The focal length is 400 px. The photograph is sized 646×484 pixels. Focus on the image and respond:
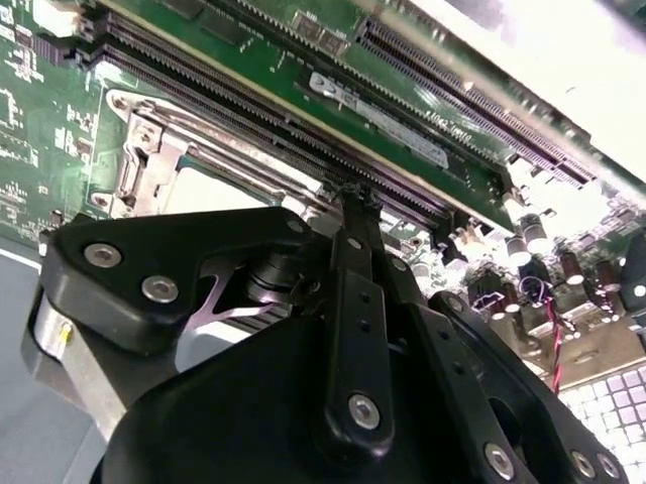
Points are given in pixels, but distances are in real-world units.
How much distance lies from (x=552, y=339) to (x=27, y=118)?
23.9 centimetres

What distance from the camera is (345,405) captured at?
0.203 ft

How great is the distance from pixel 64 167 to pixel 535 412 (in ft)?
0.616

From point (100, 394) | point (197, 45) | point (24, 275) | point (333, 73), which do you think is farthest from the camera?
point (24, 275)

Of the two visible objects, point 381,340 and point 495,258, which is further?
point 495,258

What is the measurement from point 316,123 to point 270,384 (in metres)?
0.063

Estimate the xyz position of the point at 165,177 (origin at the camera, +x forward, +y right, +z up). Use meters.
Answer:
(0.154, -0.060, 0.024)

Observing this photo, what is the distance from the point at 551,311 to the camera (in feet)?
0.516

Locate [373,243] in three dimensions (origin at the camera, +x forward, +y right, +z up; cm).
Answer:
(12.7, 1.7, -0.1)

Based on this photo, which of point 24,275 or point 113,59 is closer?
point 113,59

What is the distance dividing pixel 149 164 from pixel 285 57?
0.234 feet

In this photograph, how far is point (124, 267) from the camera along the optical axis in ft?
0.238

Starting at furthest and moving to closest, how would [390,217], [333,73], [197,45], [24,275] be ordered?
1. [24,275]
2. [390,217]
3. [333,73]
4. [197,45]

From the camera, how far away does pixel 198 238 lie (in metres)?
0.089

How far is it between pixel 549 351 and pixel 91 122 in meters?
0.218

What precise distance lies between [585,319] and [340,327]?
0.143 meters

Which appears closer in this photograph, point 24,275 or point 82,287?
point 82,287

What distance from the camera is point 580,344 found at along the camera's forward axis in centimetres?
17.4

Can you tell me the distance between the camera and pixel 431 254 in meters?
0.176

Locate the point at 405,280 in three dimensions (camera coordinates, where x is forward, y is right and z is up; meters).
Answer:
(0.115, 0.024, -0.012)

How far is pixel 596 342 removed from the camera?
0.552 ft

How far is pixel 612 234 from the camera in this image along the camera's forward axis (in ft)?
0.508

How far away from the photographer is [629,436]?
145mm
